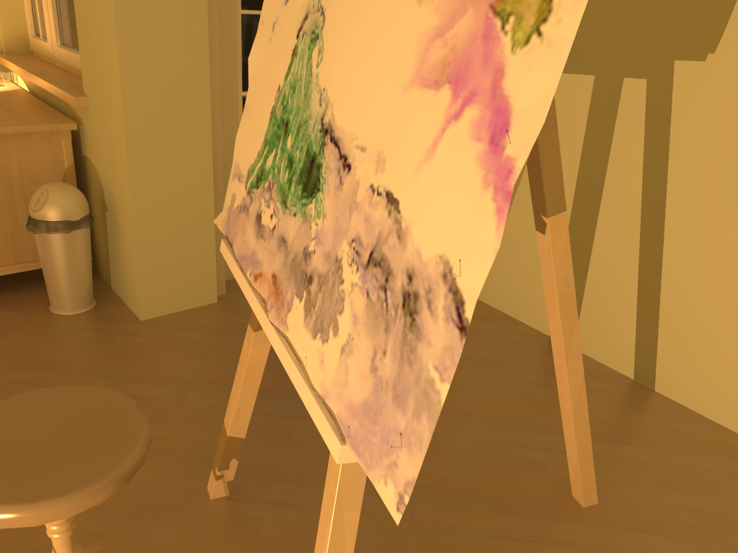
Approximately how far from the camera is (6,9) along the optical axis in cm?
359

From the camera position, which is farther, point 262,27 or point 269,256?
point 262,27

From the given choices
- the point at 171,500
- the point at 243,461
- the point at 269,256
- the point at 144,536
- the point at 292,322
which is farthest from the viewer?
the point at 243,461

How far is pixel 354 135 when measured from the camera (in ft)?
3.13

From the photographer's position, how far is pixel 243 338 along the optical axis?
2.56 metres

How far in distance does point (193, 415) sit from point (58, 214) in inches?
39.4

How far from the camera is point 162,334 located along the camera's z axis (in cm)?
255

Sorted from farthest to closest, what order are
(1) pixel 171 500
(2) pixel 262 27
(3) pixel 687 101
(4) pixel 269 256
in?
(3) pixel 687 101 → (1) pixel 171 500 → (2) pixel 262 27 → (4) pixel 269 256

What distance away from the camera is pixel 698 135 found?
2.09 metres

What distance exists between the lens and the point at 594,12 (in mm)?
2293

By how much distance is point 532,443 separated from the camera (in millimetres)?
2071

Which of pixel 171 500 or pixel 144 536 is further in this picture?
pixel 171 500

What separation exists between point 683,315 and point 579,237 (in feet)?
1.59

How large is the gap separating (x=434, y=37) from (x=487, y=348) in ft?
6.47

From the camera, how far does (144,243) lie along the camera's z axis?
2525mm

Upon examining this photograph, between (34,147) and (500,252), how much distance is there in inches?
80.2

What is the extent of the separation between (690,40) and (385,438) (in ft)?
6.19

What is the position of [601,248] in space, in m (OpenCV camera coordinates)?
(0.90, -0.11, 2.46)

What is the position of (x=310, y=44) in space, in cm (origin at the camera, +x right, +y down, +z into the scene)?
(-11, -42, 116)

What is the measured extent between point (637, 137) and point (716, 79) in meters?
0.31

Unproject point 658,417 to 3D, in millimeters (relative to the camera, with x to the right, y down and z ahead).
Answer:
(1019, 496, 2252)

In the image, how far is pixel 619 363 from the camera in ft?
8.22

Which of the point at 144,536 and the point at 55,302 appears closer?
the point at 144,536
